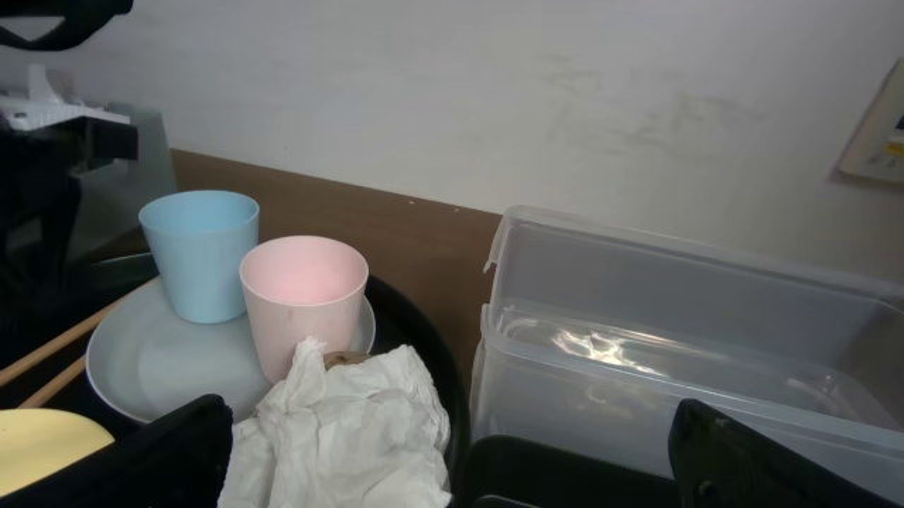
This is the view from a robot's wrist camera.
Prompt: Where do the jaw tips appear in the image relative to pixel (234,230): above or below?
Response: below

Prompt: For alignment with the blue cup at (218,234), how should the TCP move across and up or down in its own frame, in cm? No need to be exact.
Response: left: 16; down: 5

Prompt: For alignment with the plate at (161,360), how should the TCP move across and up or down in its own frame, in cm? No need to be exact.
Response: left: 20; down: 13

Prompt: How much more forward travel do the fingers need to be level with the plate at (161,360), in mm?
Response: 182

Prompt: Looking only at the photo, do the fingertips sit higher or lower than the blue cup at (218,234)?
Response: lower

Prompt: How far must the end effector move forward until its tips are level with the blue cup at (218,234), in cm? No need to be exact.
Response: 21

